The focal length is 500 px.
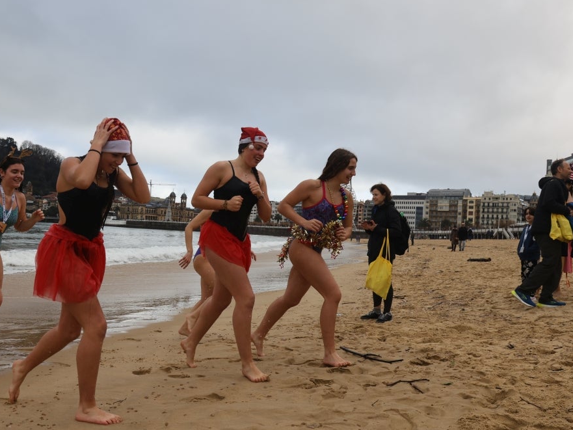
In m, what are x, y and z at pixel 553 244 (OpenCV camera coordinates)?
(3.87, 0.43, 7.65)

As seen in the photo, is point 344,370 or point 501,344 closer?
point 344,370

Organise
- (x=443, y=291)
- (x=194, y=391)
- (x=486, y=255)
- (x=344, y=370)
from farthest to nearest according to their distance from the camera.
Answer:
(x=486, y=255), (x=443, y=291), (x=344, y=370), (x=194, y=391)

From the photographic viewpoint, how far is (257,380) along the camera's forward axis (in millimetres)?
4130

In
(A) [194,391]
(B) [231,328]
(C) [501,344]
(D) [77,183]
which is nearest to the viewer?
(D) [77,183]

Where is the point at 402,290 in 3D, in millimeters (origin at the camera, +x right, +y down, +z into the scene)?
(2597, 1699, 11566)

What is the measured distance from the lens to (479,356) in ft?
16.5

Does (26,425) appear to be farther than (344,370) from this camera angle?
No

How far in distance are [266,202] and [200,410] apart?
1.82 meters

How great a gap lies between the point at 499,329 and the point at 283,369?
3.19 m

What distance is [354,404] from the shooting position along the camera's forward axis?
3.61m

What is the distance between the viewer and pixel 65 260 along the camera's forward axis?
313 centimetres

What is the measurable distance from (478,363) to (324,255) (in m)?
26.3

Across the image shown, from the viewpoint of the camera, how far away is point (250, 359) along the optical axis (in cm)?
429

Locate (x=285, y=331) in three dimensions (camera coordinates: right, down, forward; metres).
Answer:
(-0.02, 1.52, 6.58)

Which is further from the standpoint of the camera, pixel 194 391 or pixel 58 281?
pixel 194 391

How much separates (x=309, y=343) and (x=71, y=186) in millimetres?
3561

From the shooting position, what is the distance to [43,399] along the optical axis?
3.52m

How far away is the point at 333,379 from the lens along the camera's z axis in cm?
421

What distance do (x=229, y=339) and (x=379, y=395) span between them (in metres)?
2.53

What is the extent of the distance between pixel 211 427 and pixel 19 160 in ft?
11.5

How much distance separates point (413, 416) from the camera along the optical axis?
11.1ft

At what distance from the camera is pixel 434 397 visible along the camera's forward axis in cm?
377
